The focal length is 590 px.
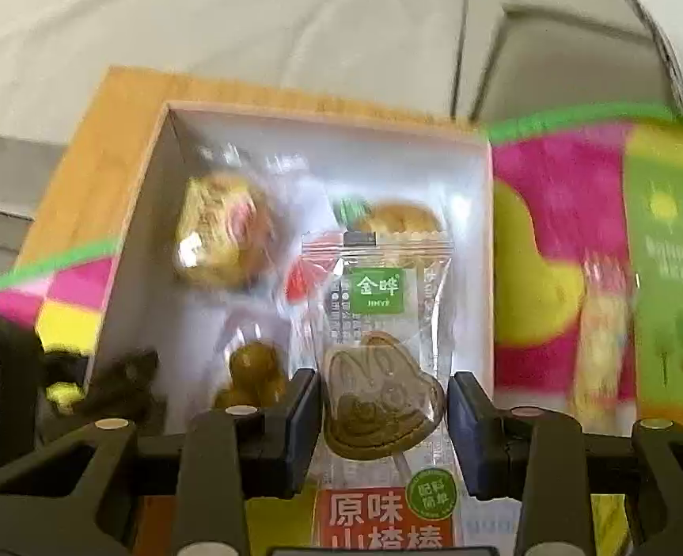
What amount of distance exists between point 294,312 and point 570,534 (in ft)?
0.930

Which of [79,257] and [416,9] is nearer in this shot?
[79,257]

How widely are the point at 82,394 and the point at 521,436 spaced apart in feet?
0.768

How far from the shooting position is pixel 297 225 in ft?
1.196

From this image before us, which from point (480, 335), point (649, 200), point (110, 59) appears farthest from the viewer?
point (110, 59)

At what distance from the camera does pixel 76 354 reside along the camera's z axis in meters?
0.283

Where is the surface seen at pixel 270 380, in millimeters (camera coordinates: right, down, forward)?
(-39, 55, 313)

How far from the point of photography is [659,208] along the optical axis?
39.0cm

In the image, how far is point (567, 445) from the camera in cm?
8.2

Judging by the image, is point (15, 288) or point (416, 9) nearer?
point (15, 288)

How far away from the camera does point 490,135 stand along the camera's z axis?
16.31 inches

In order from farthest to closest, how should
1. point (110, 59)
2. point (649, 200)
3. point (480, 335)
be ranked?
point (110, 59)
point (649, 200)
point (480, 335)

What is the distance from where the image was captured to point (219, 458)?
8.2cm

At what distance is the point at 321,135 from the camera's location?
1.132 feet

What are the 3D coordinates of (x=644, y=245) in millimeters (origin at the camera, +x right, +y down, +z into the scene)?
(215, -21, 379)

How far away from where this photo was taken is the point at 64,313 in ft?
1.154

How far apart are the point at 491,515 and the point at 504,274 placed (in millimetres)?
154

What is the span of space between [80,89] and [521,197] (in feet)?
1.369

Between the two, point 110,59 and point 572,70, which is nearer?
point 572,70

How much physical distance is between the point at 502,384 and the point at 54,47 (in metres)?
0.533

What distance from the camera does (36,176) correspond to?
0.544m

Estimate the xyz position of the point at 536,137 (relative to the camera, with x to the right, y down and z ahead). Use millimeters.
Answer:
(145, -105, 415)

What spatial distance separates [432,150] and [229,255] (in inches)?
5.24
